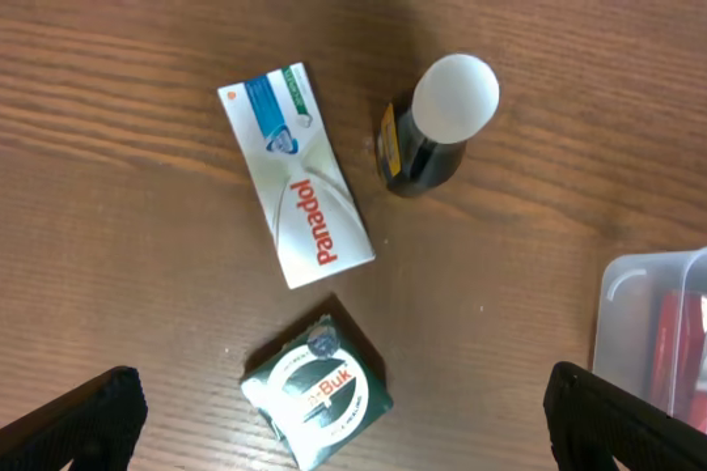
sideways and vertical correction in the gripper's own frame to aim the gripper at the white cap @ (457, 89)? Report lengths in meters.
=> Aligning the claw with the white cap @ (457, 89) in gripper coordinates takes 0.045 m to the right and 0.052 m up.
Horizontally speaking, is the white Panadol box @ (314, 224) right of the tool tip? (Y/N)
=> N
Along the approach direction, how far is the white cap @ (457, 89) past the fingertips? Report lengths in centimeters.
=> Roughly 9.2 cm ahead of the tips.
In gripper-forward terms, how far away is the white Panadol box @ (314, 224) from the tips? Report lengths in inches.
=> Around 5.5 in to go.
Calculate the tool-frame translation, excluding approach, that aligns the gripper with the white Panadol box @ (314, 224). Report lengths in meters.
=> It's 0.010 m to the left and 0.024 m down.
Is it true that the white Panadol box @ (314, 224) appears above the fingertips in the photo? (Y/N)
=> Y.
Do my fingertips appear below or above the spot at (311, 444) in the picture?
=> The fingertips appear above the spot at (311, 444) in the picture.
